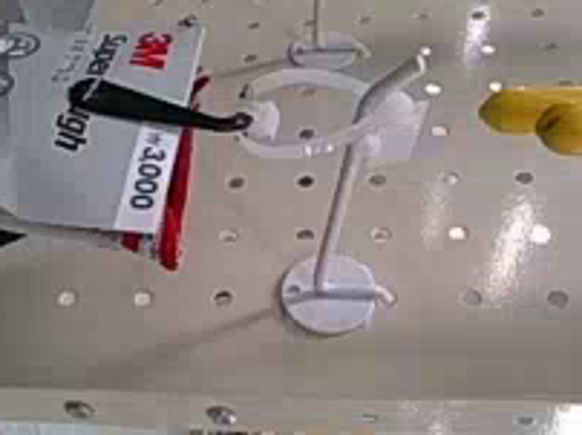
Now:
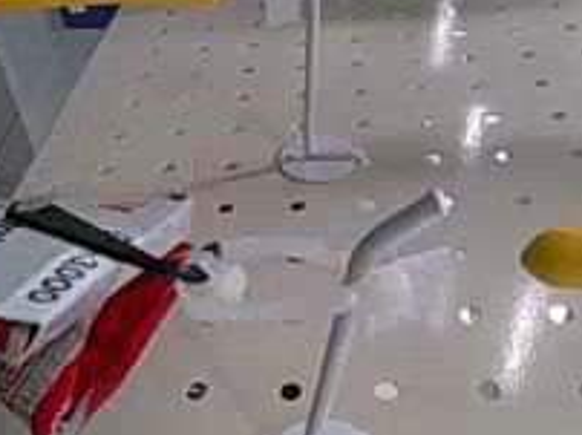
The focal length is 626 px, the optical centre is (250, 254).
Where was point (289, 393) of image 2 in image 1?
[304, 236]
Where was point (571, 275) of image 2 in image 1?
[517, 120]
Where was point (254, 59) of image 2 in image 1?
out of view
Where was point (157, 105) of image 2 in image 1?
[178, 3]
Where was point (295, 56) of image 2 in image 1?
out of view
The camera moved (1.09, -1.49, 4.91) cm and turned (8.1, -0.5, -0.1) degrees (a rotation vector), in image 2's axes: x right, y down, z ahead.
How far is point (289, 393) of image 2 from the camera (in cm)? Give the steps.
Same point in image 1: (304, 236)
Lens distortion: small
Corrected for the turn = (304, 236) rotated by (-8.1, 0.5, 0.1) degrees = (310, 325)
Disparity in y = 325 − 393 = -68 px
Pixels from centre = 325 − 254 = 71 px
Depth = (focal length × move down − pixels from centre × move ahead) / disparity = (626 × (-1.49) − 71 × 4.91) / (-68) = (-932.74 − 348.61) / (-68) = -1281.35 / (-68) = 18.8 cm
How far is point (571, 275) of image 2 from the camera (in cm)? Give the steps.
Same point in image 1: (517, 120)
Lens distortion: small
Corrected for the turn = (517, 120) rotated by (-8.1, 0.5, 0.1) degrees = (518, 211)
Disparity in y = 211 − 275 = -64 px
Pixels from centre = 211 − 254 = -43 px
Depth = (focal length × move down − pixels from centre × move ahead) / disparity = (626 × (-1.49) − (-43) × 4.91) / (-64) = (-932.74 − (-211.13)) / (-64) = -721.61 / (-64) = 11.3 cm
